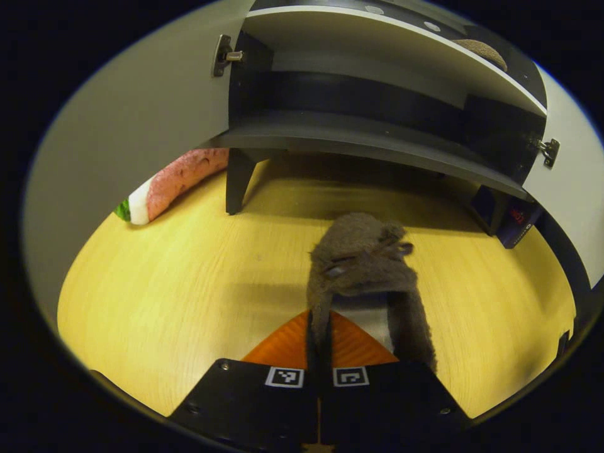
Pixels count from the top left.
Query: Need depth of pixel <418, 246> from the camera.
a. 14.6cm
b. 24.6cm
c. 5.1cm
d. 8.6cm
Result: b
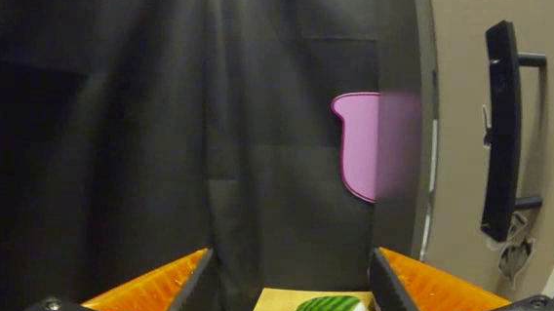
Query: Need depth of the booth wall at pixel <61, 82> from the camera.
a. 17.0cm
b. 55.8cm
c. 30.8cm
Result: c
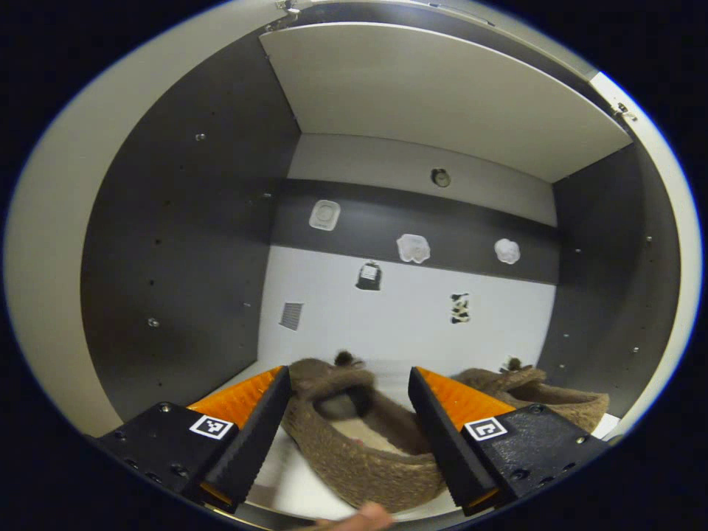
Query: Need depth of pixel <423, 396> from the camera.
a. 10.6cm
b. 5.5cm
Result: a
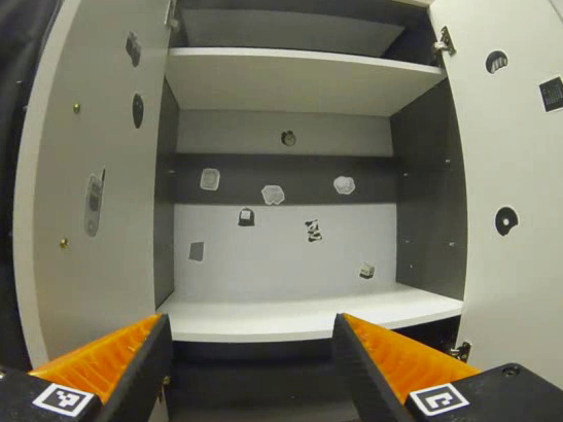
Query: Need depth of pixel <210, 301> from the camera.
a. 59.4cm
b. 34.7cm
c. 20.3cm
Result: a
